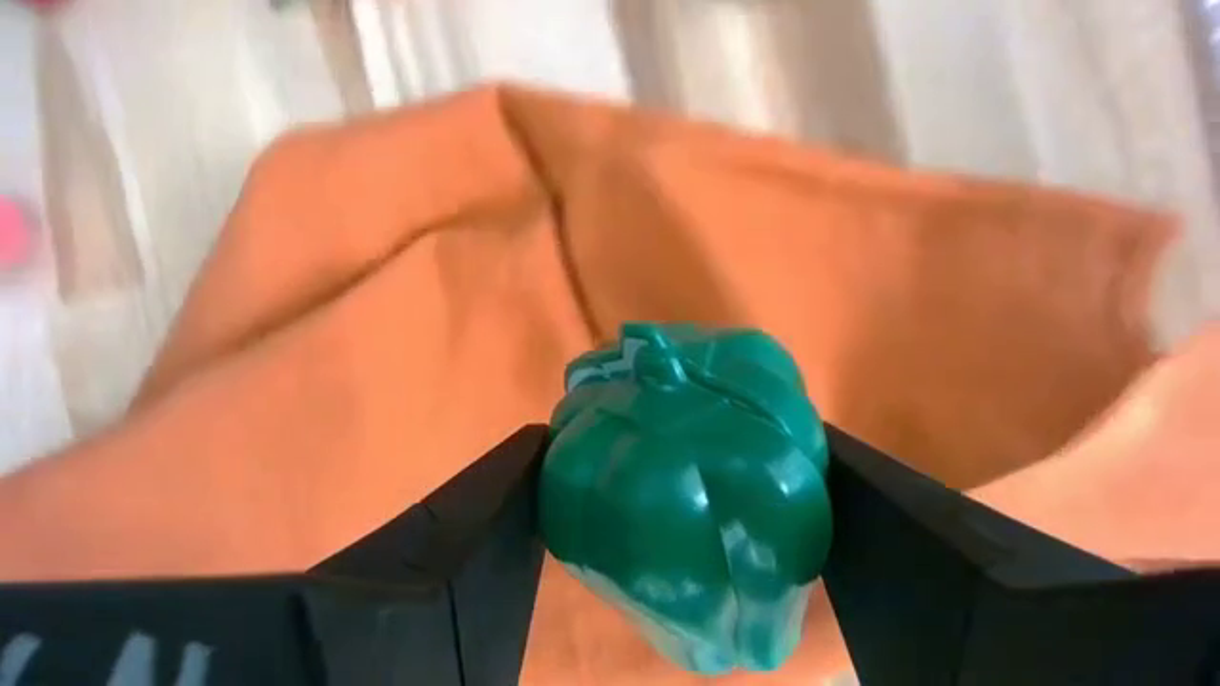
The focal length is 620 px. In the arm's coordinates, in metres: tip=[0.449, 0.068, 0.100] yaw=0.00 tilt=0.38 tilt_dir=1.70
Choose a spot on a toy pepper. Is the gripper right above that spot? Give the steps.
Toy pepper: pixel (687, 488)
Spot straight below the gripper: (683, 448)
Gap right in the image ≈ -0.001 m
Gap up in the image ≈ 0.000 m
Image right, in the arm's axes = (cos(yaw), sin(yaw)) = (cos(0.00), sin(0.00)) = (1.000, 0.000)
Image up, in the arm's axes = (-sin(yaw), cos(yaw)) = (0.000, 1.000)
Move = gap right × image right + gap up × image up = -0.001 × (1.000, 0.000) + 0.000 × (0.000, 1.000) = (-0.001, 0.000) m
Target = tip + move = (0.449, 0.068) + (-0.001, 0.000) = (0.448, 0.068) m
Length of the move = √((-0.001)² + 0.000²) = 0.001 m
Lined up (within 0.02 m)? 0.001 < 0.02, so yes
